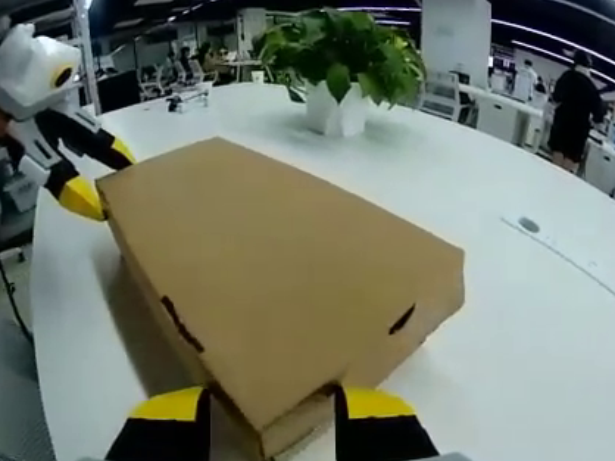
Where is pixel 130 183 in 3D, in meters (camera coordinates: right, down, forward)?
(-0.154, -0.044, 0.238)

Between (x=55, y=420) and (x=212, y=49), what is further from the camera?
(x=212, y=49)

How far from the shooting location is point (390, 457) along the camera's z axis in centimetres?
6.1

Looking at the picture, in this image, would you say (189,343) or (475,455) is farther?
(475,455)

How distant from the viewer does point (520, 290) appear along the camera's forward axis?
0.276 meters

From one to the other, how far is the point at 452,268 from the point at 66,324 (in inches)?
12.35

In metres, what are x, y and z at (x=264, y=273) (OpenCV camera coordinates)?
(-0.021, 0.020, 0.147)

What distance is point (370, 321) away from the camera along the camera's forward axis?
0.405 feet

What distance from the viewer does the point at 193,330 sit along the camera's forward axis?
11.7 centimetres

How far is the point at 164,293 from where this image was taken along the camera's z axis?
0.133m

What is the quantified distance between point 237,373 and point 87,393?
0.539 ft

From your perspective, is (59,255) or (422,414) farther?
(59,255)

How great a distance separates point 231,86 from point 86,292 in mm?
1602

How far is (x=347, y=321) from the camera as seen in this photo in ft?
0.404

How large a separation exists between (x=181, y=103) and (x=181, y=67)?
223.63 inches

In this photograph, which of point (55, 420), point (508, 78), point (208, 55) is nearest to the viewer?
point (55, 420)

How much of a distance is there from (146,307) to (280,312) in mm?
179

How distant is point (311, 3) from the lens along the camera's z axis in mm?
5440

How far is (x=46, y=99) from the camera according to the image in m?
0.183

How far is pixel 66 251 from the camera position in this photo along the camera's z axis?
1.006 feet

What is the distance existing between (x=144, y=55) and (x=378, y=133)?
22.365ft

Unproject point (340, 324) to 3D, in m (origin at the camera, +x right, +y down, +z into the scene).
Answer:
(0.014, 0.038, 0.122)

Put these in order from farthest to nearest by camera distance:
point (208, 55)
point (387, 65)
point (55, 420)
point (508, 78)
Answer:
point (208, 55) → point (508, 78) → point (387, 65) → point (55, 420)
